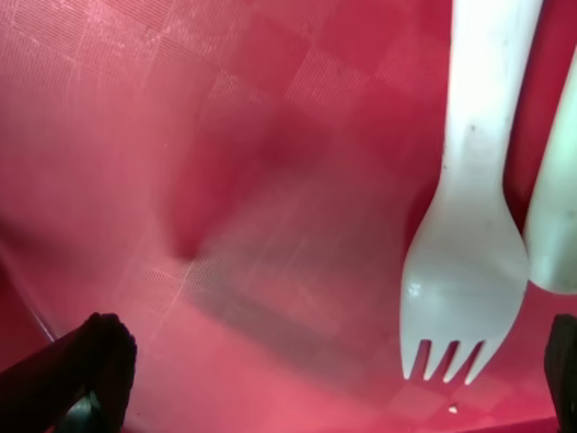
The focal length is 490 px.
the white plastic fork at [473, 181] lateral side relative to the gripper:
Right
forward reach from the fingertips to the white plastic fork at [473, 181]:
12 millimeters
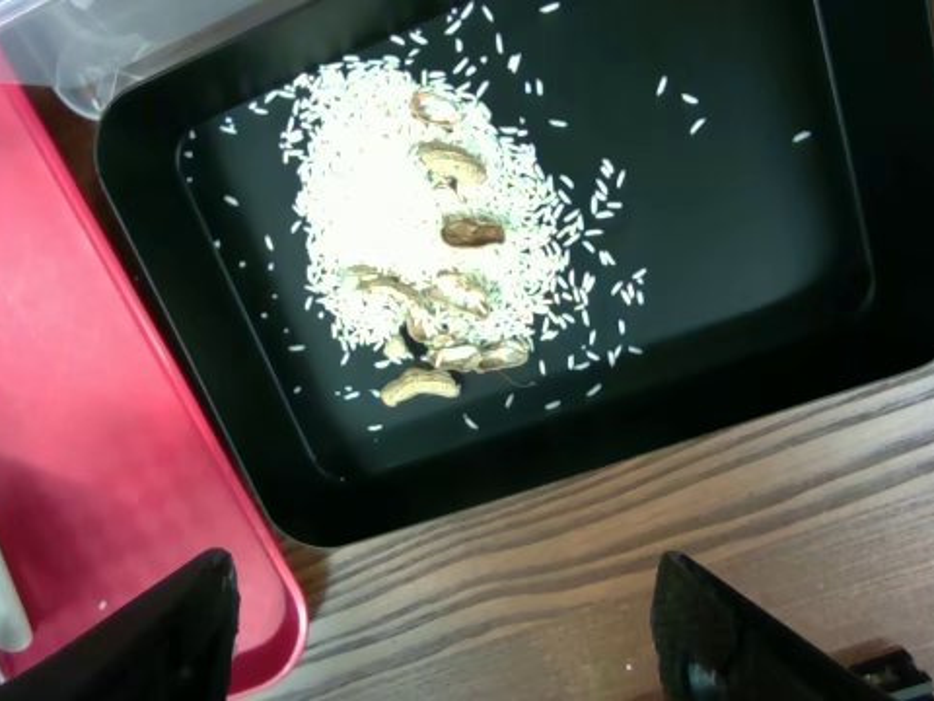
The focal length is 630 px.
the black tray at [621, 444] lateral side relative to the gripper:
Right
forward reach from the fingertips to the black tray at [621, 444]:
137 millimeters
